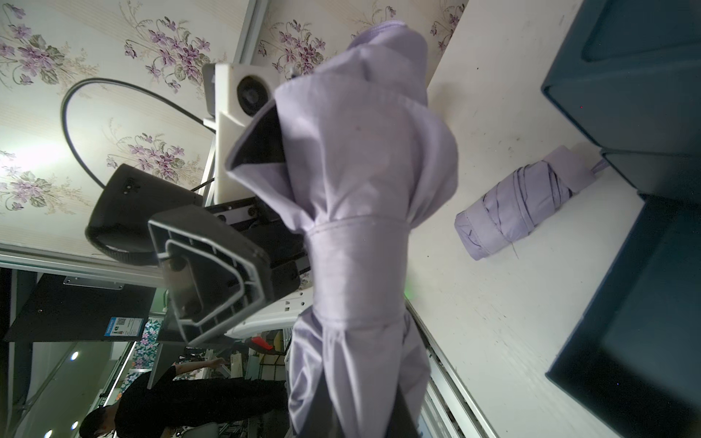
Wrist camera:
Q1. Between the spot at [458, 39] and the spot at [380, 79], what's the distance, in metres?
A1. approx. 0.573 m

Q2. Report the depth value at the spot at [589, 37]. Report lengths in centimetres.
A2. approx. 10.3 cm

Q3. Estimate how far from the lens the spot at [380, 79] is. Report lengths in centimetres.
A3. approx. 8.2 cm

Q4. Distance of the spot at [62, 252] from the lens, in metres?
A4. approx. 0.528 m

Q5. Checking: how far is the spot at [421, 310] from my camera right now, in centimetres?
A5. approx. 41.9 cm

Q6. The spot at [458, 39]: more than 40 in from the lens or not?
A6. nope

